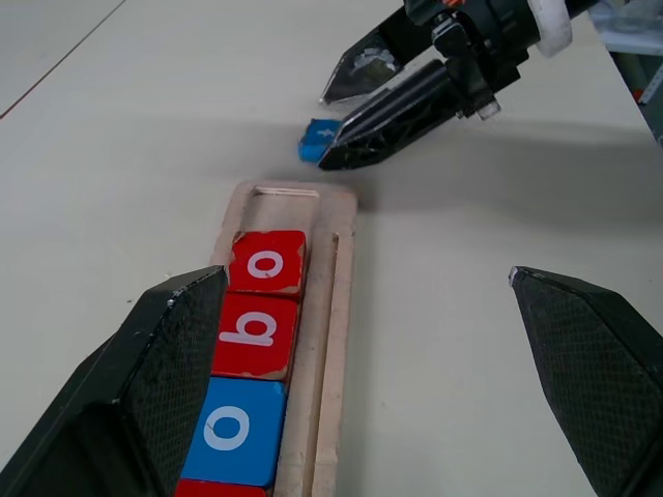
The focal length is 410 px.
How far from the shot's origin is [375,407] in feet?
0.45

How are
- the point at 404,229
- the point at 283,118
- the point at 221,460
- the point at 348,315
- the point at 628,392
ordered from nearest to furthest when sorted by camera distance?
the point at 628,392
the point at 221,460
the point at 348,315
the point at 404,229
the point at 283,118

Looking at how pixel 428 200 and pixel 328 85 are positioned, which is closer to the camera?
pixel 428 200

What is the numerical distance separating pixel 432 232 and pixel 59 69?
0.26 m

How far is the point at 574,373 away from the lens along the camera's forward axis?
0.251 ft

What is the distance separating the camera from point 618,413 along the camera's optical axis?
65mm

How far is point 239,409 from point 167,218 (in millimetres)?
95

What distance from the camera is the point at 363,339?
152 mm

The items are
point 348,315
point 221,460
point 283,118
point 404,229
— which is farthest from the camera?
point 283,118

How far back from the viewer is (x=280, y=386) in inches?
5.36

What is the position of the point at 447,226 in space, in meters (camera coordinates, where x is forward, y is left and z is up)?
(0.185, -0.052, 0.011)

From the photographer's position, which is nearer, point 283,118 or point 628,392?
point 628,392

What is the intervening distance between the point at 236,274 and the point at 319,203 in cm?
5.3

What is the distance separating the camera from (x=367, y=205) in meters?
0.19

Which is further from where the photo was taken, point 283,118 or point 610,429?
point 283,118

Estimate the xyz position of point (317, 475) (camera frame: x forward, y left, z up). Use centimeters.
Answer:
(12.3, 0.4, -6.9)

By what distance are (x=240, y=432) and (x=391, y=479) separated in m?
0.05

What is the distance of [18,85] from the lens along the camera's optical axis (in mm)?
251

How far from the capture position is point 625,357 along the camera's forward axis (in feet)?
0.21

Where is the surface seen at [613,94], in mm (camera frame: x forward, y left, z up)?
(254, -178, 99)

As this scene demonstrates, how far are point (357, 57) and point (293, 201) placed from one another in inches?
4.22

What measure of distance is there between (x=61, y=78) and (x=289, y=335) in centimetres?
23.7

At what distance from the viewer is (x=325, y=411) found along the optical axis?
0.13 meters
